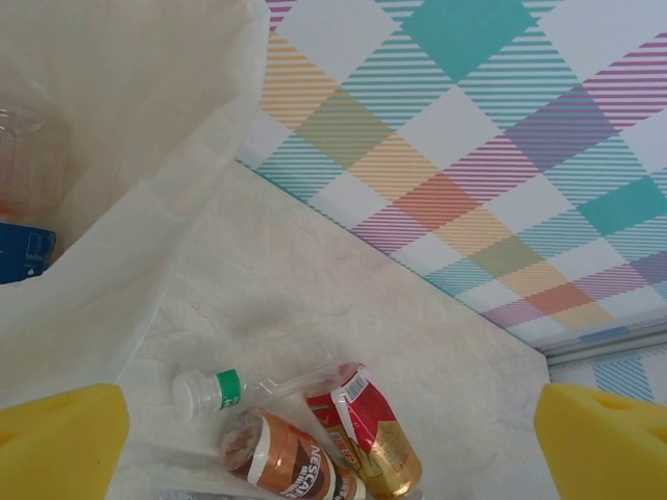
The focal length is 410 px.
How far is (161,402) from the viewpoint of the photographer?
36.0 centimetres

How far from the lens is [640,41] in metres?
0.375

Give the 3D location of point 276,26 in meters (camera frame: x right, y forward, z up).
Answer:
(-0.050, 0.402, 0.223)

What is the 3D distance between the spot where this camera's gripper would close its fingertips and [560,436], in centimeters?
4.9

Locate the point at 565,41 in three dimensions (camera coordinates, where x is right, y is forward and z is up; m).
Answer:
(0.225, 0.382, 0.199)

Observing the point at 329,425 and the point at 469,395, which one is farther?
the point at 469,395

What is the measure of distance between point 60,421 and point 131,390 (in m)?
0.314

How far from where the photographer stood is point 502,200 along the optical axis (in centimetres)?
55.9

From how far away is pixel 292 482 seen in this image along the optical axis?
352 millimetres

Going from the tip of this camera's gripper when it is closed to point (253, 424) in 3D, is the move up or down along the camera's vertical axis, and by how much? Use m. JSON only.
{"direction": "down", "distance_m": 0.115}

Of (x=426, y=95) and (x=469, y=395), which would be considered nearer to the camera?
(x=426, y=95)

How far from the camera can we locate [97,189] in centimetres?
24.3

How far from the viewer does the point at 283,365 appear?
457mm

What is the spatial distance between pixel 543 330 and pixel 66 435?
3.031 ft

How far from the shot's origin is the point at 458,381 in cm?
65.5

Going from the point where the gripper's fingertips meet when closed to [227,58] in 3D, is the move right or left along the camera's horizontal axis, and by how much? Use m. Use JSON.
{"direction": "left", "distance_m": 0.037}

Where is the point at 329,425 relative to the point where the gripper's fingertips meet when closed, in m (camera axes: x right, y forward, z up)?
(0.002, 0.338, -0.149)

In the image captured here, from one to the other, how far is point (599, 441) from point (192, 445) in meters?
0.363

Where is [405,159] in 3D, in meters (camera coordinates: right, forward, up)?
(0.100, 0.521, 0.116)

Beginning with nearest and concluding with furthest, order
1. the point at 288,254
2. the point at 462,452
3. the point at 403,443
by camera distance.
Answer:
1. the point at 403,443
2. the point at 288,254
3. the point at 462,452

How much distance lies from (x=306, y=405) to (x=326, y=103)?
0.341 metres

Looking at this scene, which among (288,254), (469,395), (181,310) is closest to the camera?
(181,310)

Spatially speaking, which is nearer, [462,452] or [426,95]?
[426,95]

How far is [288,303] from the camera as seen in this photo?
0.495 metres

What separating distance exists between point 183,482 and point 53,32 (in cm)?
34.5

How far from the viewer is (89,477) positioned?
80mm

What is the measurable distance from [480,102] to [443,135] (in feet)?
0.186
